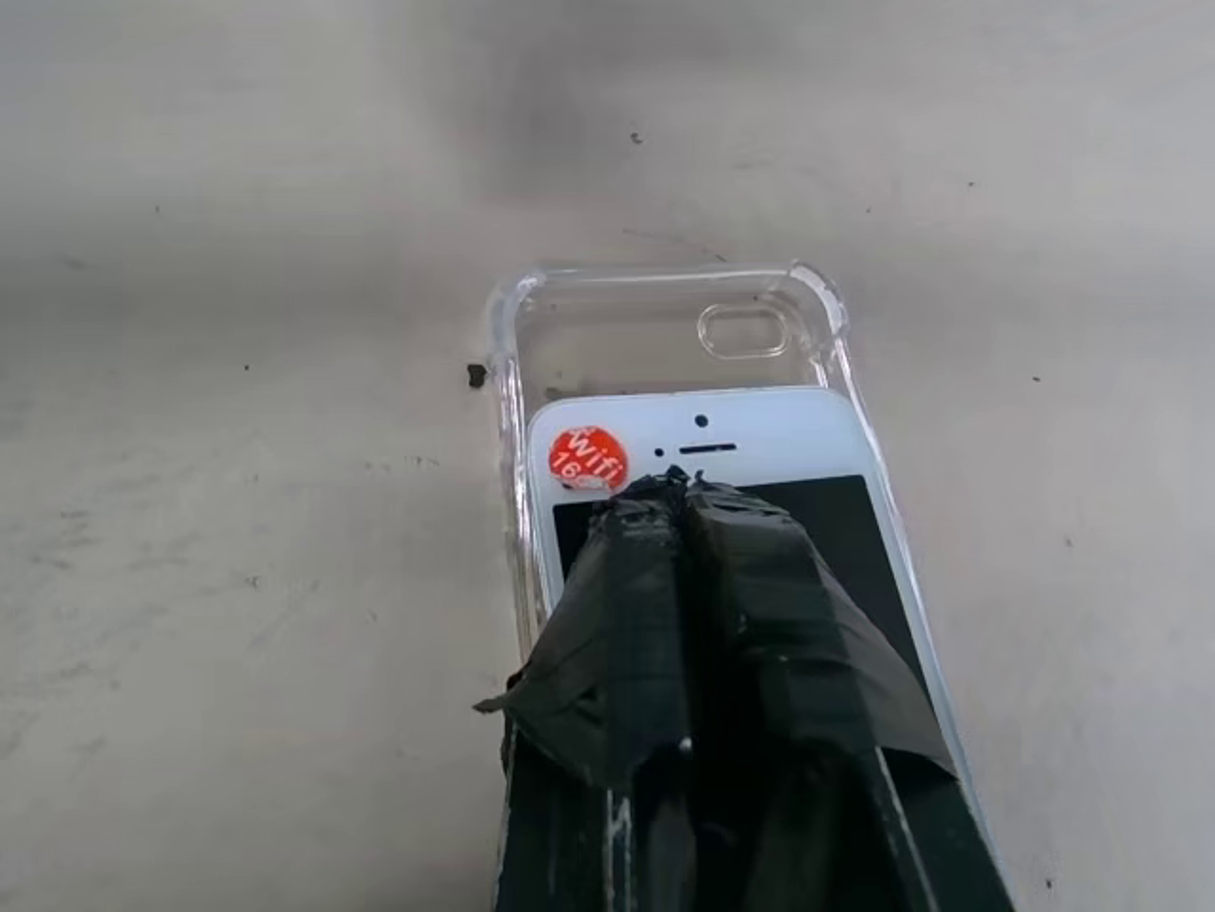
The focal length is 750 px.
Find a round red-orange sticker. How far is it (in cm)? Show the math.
Pixel: (589, 456)
Opposite edges: (549, 457), (625, 457)
Size in pixels = 625 - 549 = 76 px
Real size ≈ 1.2 cm
Distance from the camera = focal length · real size / size in pixels = 750 · 1.2 / 76 = 11.8 cm
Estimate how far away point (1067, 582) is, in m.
0.139
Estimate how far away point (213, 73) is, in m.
0.132
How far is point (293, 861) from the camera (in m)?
0.096
